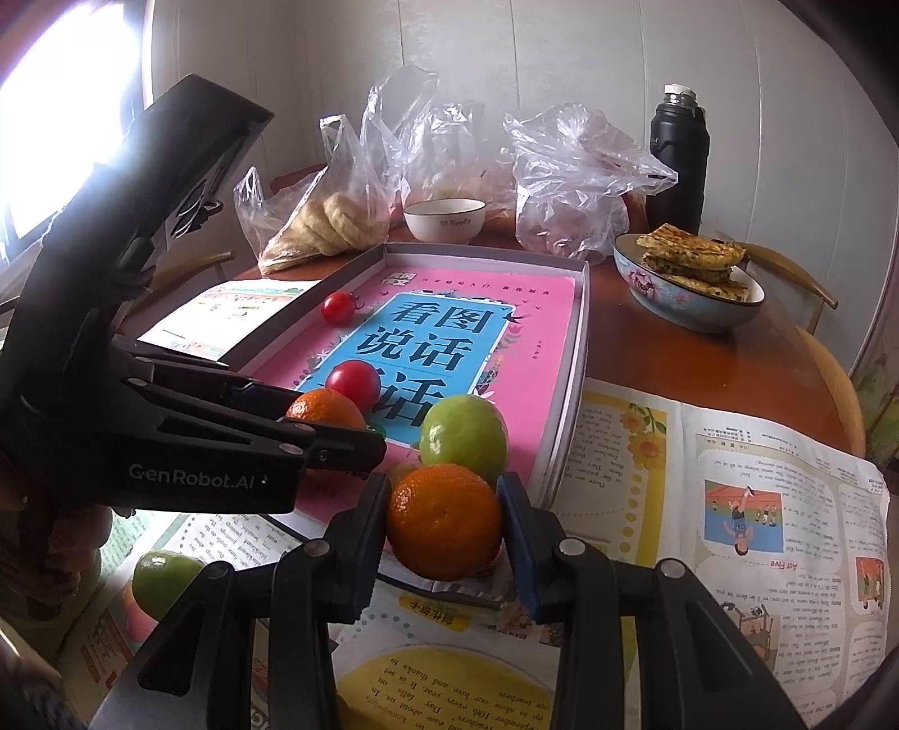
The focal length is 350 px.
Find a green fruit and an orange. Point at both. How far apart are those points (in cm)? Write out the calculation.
Green fruit: pixel (463, 429), depth ≈ 13.3 cm
Orange: pixel (444, 515), depth ≈ 9.4 cm
Offset across the image ≈ 2.2 cm
Depth offset = 13.3 − 9.4 = 3.9 cm
Straight-line distance = √(offset across the image² + depth offset²) = √(2.2² + 3.9²) = 4.5 cm
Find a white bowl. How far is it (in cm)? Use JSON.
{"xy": [450, 219], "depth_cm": 39.1}
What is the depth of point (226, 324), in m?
0.338
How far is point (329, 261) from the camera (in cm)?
45.8
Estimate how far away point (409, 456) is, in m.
0.173
